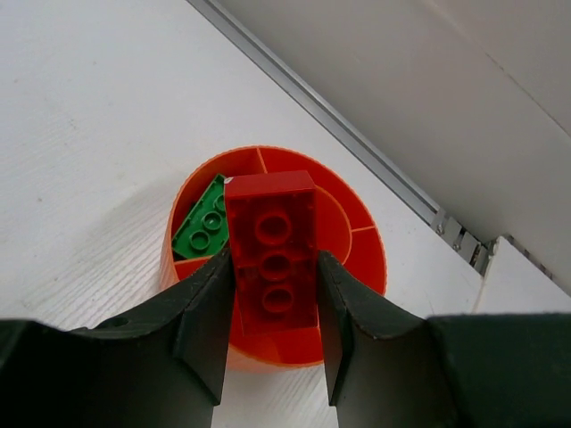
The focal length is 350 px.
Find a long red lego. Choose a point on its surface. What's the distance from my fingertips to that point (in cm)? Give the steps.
Where the fingertips would meet: at (274, 257), depth ≈ 14.9 cm
Long red lego: at (270, 207), depth ≈ 11.7 cm
Forward = object depth - fingertip depth = 11.7 - 14.9 = -3.2 cm
Right of the fingertips ≈ 0.0 cm
Down from the fingertips ≈ -2.0 cm
Distance = √(forward² + right² + down²) = √((-3.2)² + 0.0² + (-2.0)²) = 3.8 cm
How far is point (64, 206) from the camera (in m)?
0.266
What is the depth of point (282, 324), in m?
0.138
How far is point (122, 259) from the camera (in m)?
0.267
